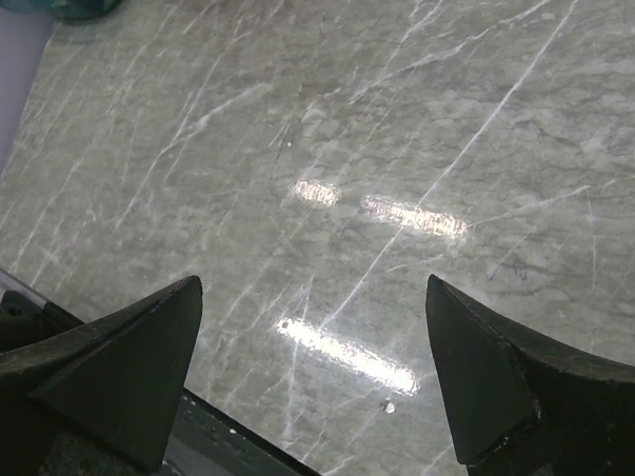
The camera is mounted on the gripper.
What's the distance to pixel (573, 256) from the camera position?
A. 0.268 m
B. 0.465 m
A. 0.268 m

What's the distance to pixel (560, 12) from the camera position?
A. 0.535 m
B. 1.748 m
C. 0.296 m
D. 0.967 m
C. 0.296 m

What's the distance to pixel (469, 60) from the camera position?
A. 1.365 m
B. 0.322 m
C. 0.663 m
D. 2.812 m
B. 0.322 m

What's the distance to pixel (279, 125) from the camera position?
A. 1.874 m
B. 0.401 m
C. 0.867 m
B. 0.401 m

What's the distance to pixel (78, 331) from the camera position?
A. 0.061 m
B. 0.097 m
B. 0.097 m

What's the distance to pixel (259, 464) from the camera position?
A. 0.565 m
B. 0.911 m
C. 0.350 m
C. 0.350 m

